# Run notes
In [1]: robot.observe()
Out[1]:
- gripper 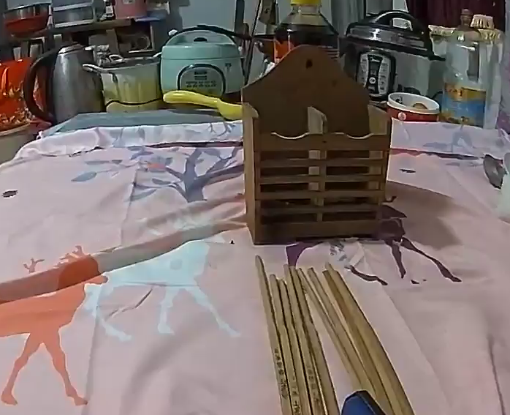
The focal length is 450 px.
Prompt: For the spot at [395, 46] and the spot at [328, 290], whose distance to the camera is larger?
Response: the spot at [395, 46]

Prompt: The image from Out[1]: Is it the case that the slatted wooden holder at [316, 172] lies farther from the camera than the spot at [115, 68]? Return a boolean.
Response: false

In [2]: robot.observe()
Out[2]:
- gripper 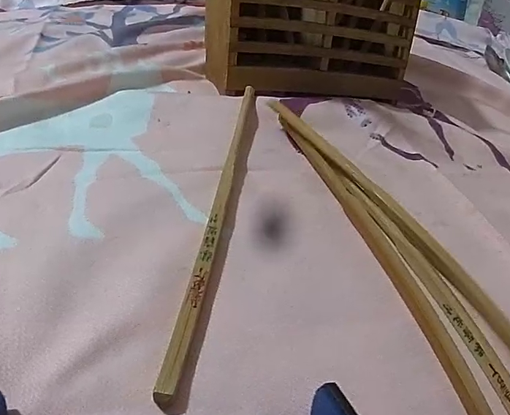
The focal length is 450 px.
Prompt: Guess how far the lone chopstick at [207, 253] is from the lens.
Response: 6.5 inches

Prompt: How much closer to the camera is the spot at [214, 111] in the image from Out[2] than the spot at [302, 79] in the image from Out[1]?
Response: 7.9 inches

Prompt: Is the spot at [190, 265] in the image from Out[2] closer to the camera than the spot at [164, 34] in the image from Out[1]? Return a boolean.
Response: true

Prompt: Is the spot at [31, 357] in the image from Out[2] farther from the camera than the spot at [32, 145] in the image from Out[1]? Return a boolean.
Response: false

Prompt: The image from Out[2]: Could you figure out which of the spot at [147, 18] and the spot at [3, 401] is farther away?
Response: the spot at [147, 18]

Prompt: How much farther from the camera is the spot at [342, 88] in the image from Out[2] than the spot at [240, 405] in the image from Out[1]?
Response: 1.7 inches

